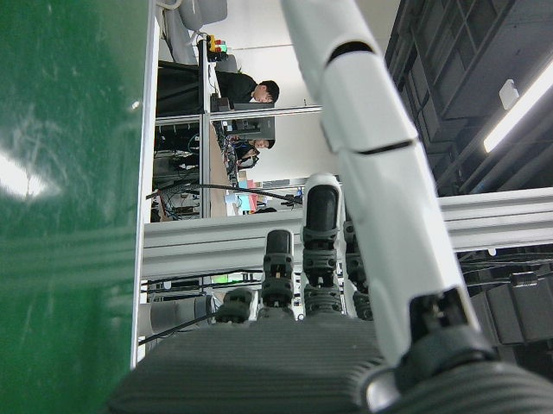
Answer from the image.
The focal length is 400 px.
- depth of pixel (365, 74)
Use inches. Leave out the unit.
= 3.2
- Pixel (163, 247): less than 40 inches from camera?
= yes
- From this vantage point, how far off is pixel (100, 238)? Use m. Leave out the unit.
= 0.250
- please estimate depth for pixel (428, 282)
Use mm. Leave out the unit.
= 67
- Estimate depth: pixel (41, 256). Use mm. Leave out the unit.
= 180
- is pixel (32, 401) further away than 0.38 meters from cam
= no
